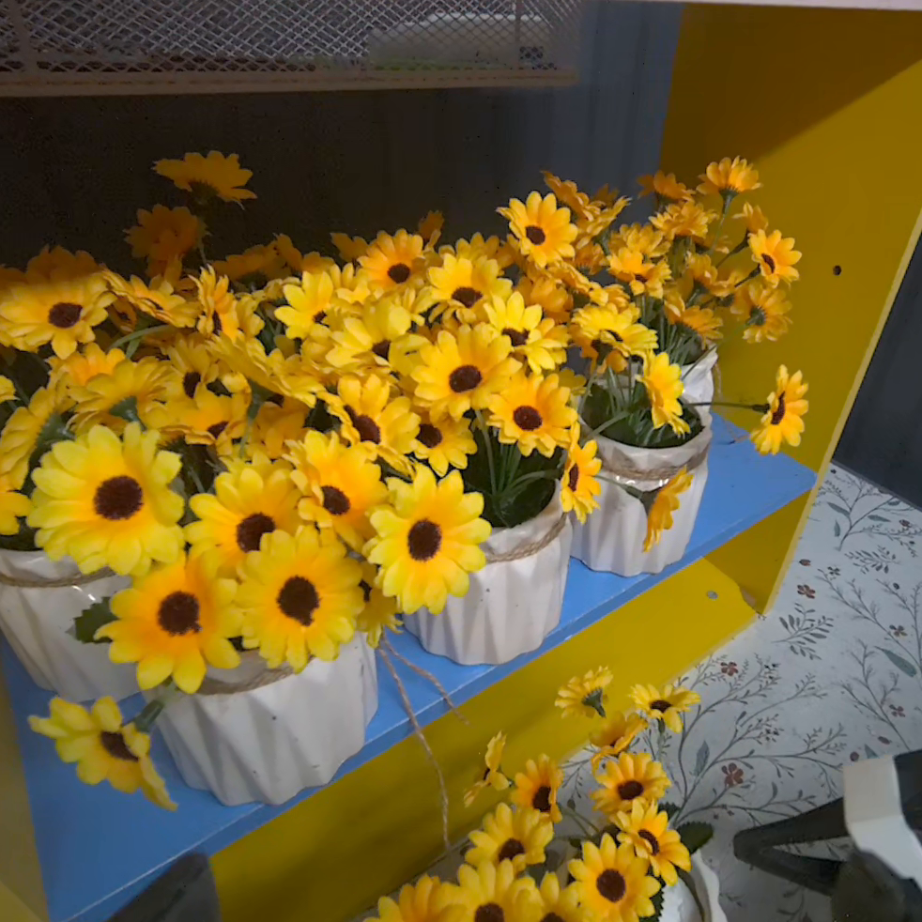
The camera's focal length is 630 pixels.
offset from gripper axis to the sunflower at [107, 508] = 0.11 metres to the left; 0.02 metres up
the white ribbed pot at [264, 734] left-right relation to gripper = left
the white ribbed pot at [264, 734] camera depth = 0.23 metres
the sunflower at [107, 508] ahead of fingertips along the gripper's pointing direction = 0.09 metres
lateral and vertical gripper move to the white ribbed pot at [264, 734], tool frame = 0.10 metres to the left; 0.08 metres down
